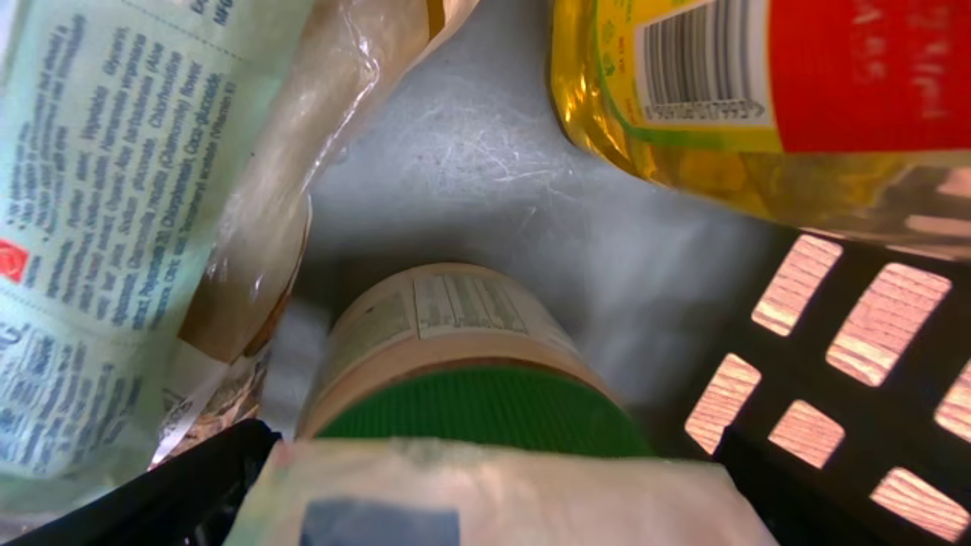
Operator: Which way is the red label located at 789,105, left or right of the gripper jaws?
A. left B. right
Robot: B
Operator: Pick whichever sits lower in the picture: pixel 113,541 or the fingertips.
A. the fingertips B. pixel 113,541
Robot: B
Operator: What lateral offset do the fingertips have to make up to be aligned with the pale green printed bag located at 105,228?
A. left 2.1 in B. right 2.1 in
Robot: A
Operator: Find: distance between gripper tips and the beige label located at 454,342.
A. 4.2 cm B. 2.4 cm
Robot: B
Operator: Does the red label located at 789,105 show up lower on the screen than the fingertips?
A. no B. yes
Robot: A
